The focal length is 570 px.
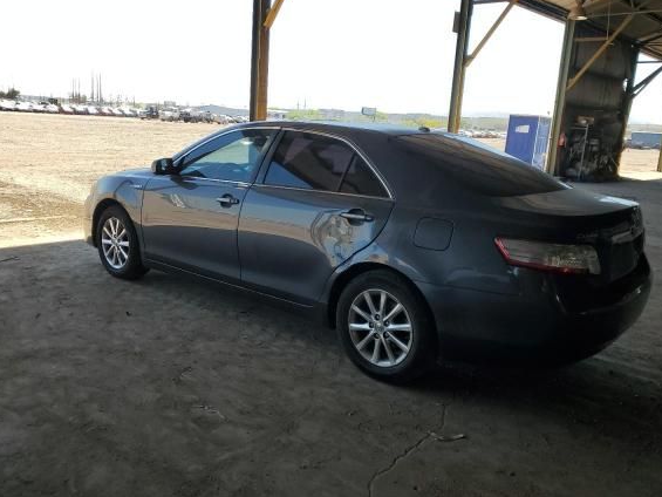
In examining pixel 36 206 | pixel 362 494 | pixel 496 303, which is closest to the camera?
pixel 362 494

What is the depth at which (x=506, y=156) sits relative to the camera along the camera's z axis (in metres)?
4.02

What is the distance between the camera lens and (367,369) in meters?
3.46

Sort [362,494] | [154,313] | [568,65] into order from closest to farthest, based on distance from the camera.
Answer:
[362,494] < [154,313] < [568,65]

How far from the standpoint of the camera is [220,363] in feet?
11.7

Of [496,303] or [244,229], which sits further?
[244,229]

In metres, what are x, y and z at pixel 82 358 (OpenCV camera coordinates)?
(-1.53, 0.67, 3.51)

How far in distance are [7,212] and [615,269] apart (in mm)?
7748

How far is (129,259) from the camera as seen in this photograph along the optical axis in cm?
491

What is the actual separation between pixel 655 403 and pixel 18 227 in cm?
694

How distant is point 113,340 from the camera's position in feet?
12.5

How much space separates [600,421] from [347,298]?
1552 mm

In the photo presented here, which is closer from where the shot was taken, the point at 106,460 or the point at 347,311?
the point at 106,460

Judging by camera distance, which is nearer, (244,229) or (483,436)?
(483,436)

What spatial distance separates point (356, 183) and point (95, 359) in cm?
193

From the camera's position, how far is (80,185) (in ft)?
35.4

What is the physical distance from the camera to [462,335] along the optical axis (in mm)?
3034

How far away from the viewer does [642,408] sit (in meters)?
3.28

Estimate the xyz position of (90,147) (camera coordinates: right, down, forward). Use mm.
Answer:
(-8170, -3448, 19400)

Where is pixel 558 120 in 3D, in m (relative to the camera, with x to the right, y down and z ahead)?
(7.08, -4.00, 17.76)

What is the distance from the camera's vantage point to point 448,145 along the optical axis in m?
3.76

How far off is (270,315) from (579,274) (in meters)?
2.38

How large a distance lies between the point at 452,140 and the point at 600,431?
2.06 meters
